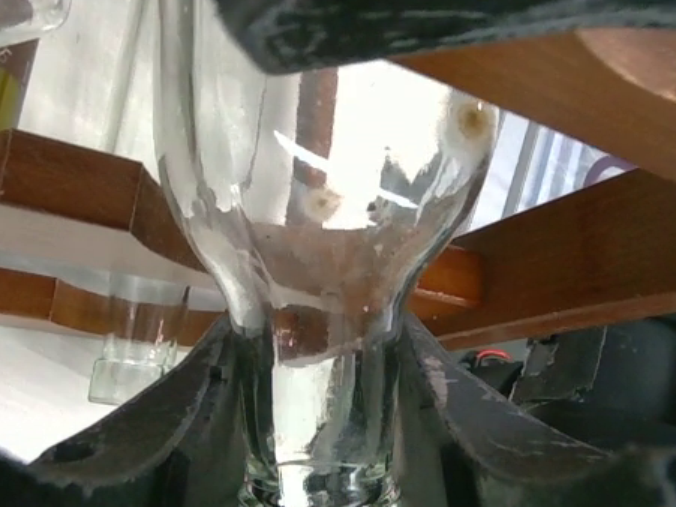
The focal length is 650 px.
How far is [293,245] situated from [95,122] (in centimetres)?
20.7

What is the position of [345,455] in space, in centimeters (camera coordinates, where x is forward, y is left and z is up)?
(11.1, -0.1, -3.4)

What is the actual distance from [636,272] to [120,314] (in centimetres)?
18.0

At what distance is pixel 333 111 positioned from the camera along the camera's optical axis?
9.8 cm

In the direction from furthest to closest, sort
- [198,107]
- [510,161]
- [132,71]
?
[510,161] → [132,71] → [198,107]

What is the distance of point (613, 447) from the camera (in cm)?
20.8

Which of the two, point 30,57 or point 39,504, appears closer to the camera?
point 39,504

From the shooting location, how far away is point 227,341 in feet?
0.400

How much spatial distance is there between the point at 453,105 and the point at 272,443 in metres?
0.064

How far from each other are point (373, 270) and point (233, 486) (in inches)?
1.68

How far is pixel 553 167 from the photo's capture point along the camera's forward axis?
0.441m

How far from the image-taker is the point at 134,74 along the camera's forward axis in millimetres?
291

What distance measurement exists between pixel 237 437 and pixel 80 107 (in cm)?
21.1

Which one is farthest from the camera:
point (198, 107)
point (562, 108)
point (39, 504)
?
point (198, 107)

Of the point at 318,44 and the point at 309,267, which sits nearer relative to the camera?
the point at 318,44

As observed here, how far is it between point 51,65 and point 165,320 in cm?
12.2

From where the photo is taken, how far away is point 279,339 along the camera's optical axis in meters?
0.110

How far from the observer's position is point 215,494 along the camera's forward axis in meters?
0.092

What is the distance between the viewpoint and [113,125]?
0.923ft

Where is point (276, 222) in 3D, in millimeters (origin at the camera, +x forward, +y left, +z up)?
(102, 10, 5)

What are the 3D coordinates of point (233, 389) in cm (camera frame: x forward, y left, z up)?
(10.7, 1.7, -2.2)

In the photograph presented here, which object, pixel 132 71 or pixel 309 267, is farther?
pixel 132 71

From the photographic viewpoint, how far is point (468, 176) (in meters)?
0.110
